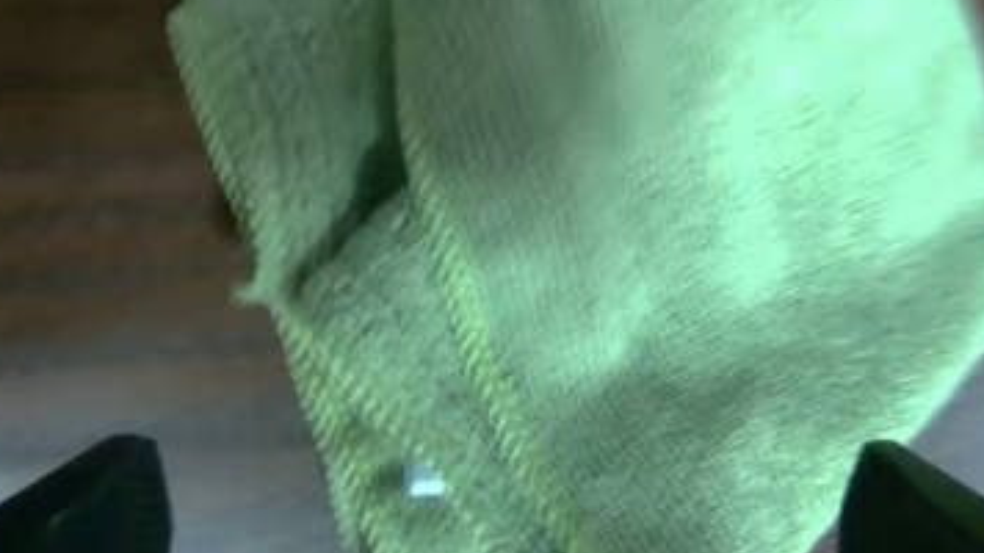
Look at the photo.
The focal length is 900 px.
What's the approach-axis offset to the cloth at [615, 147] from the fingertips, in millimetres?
59 mm
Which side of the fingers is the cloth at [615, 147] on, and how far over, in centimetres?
right: 2.0 cm
